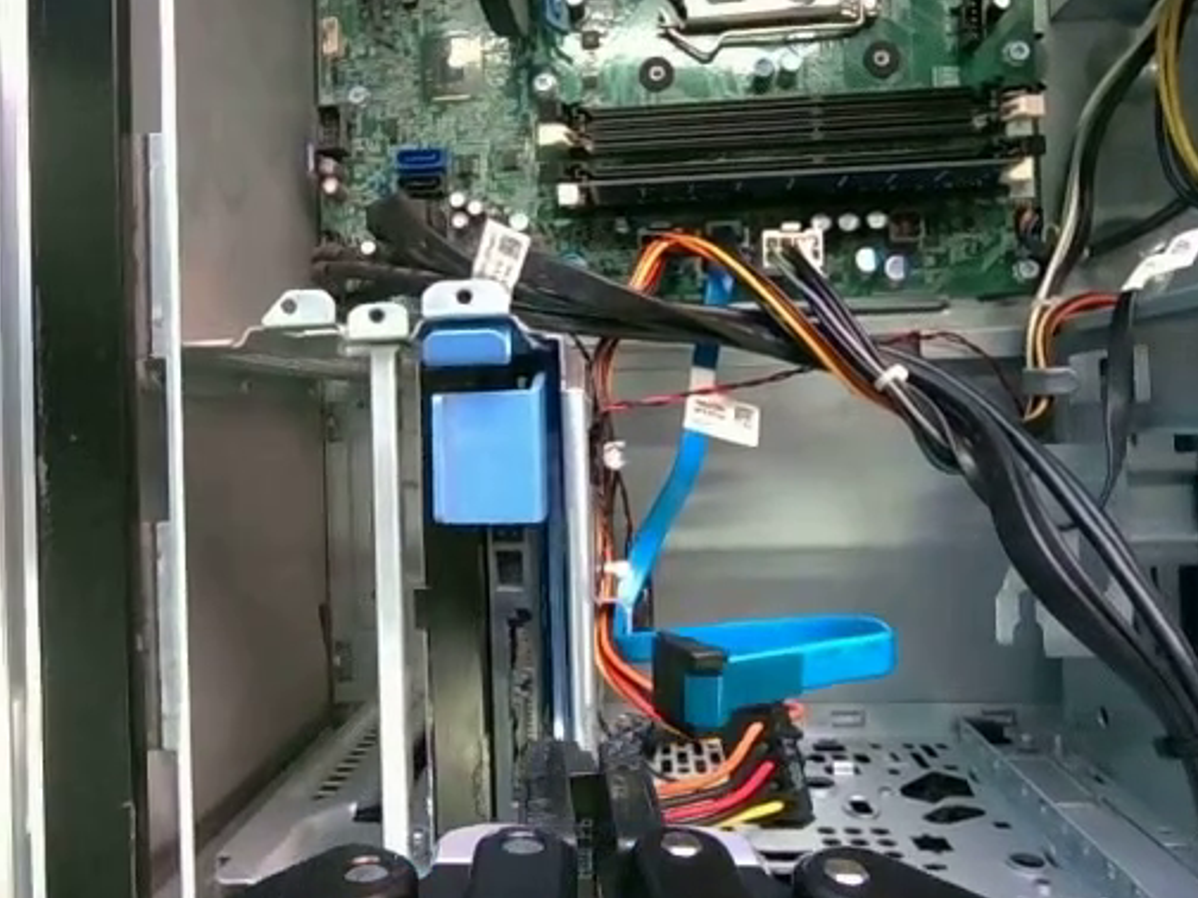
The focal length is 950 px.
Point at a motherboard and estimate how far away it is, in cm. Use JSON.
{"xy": [600, 41], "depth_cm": 32.4}
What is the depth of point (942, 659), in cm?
32.7
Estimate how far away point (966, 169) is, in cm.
28.4
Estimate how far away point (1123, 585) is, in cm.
21.3
